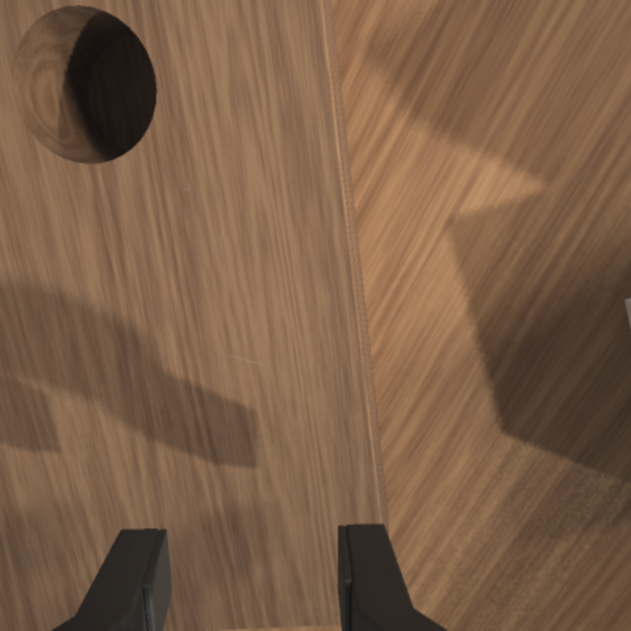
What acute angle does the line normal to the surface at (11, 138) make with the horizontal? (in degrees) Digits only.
90

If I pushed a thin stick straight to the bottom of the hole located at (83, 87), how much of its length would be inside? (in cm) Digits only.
4.3

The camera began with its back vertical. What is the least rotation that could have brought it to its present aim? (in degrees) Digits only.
73

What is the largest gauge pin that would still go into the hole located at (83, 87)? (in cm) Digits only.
3.4

